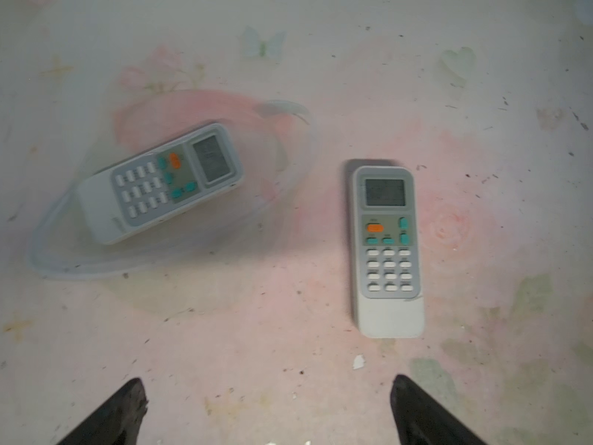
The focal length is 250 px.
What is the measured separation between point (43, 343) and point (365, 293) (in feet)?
0.892

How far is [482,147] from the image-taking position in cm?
27.3

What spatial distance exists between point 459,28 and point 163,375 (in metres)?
0.421

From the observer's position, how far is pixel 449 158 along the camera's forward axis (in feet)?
0.871

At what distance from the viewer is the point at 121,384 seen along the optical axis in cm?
17.9

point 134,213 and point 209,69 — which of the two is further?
point 209,69

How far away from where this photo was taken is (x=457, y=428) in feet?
0.225

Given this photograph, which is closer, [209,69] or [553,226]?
[209,69]

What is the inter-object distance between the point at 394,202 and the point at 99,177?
10.03 inches

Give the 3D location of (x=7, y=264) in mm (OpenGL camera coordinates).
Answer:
(-250, -33, -181)

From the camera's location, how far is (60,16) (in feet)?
0.762

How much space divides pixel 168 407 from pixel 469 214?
1.021 feet

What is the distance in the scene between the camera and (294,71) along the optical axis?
0.258m

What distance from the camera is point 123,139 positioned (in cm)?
21.8

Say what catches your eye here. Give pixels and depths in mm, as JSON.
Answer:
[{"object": "remote control", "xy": [387, 250], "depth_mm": 225}]

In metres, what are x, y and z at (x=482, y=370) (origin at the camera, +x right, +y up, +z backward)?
(0.159, -0.121, -0.230)

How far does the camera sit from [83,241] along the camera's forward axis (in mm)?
195
